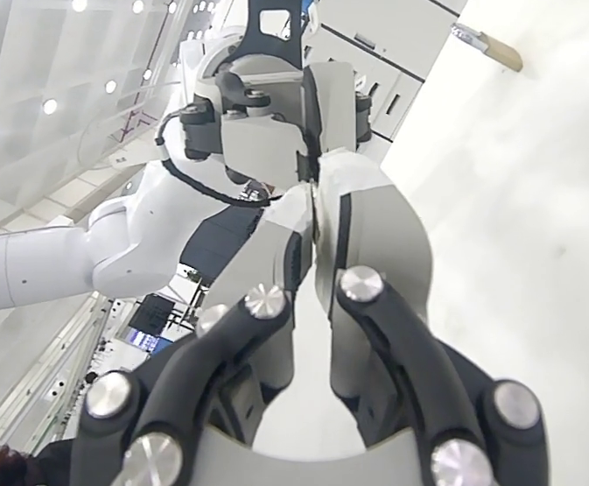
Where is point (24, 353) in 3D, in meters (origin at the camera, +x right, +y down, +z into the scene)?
(-3.361, 1.372, 5.355)

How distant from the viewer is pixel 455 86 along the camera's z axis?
1.458 feet

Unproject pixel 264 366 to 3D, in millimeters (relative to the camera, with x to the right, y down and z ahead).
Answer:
(-6, 26, 95)

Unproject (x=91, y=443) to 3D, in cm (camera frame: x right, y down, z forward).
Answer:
(-3.2, 3.1, 6.9)

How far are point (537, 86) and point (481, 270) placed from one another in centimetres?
14.6

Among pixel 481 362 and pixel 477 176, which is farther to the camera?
pixel 477 176

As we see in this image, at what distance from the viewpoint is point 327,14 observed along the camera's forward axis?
5.878 ft

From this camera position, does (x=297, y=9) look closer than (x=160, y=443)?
No

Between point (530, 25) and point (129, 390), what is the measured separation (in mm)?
412

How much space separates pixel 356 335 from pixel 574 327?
158mm

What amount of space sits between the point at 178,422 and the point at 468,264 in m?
0.268

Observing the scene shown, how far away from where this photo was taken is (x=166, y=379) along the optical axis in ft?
0.250

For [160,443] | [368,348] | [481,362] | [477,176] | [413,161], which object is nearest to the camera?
[160,443]

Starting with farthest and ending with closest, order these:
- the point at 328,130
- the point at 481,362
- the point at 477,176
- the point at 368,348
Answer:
the point at 477,176
the point at 481,362
the point at 328,130
the point at 368,348

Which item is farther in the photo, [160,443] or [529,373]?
[529,373]

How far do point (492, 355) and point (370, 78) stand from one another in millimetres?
1917

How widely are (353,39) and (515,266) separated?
1883 millimetres

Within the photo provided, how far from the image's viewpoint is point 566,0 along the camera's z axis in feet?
0.974

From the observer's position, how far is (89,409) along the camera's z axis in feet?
0.236

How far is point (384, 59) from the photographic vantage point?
191.1cm

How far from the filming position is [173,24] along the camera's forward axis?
228.51 inches

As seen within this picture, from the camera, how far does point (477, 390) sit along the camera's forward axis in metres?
0.079

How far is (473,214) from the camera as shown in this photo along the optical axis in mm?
316
